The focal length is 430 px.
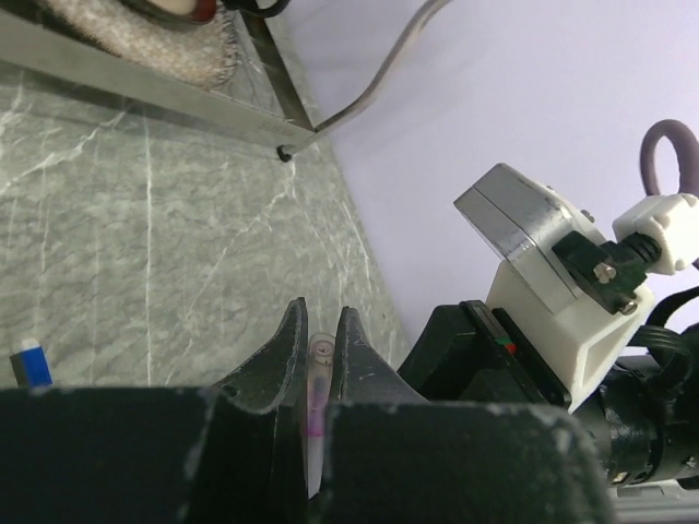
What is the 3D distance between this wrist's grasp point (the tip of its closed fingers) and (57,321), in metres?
0.21

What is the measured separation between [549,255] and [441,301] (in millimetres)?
622

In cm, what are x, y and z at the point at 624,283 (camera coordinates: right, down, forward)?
(7.8, 0.5, 12.0)

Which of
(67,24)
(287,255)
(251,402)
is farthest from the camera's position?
(287,255)

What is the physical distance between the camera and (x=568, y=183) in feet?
2.07

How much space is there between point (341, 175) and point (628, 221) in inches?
24.44

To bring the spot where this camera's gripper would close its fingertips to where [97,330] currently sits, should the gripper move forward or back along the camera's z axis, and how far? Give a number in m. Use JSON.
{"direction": "forward", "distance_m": 0.134}

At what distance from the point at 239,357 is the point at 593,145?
0.57 meters

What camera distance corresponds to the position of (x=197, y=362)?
1.127 ft

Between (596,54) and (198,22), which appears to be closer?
(198,22)

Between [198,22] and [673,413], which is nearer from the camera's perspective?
[673,413]

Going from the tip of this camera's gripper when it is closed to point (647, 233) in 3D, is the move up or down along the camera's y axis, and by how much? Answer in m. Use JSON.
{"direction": "up", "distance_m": 0.026}

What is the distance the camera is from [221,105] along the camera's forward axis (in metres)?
0.38

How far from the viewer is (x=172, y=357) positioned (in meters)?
0.33

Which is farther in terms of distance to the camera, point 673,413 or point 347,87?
point 347,87

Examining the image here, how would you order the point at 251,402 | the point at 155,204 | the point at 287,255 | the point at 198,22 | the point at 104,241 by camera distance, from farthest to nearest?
the point at 287,255, the point at 198,22, the point at 155,204, the point at 104,241, the point at 251,402

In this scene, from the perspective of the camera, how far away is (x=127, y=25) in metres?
0.33

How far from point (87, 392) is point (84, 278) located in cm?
29.9

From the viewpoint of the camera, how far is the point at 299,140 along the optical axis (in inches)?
20.71

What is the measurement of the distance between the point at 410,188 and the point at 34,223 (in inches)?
22.10

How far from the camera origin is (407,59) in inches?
27.51

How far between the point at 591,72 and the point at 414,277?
0.40m

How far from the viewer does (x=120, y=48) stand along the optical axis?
0.31 meters

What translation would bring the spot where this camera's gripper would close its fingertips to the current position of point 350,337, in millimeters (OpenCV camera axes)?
(6, 1, -40)

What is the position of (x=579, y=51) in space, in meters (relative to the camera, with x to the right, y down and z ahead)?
(0.329, -0.303, 0.602)

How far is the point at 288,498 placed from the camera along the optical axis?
69 millimetres

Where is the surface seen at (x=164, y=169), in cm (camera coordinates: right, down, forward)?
(-16.5, -8.6, 38.3)
